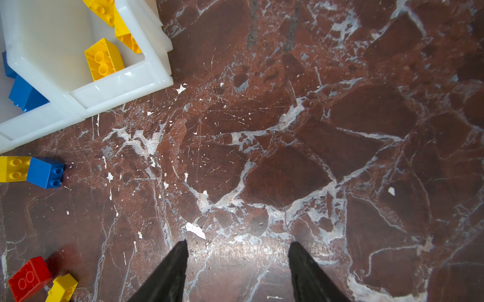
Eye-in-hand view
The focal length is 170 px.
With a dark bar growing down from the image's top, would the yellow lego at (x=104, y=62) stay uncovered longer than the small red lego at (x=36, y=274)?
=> no
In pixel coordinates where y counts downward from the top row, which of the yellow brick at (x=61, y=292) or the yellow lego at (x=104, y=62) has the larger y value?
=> the yellow brick
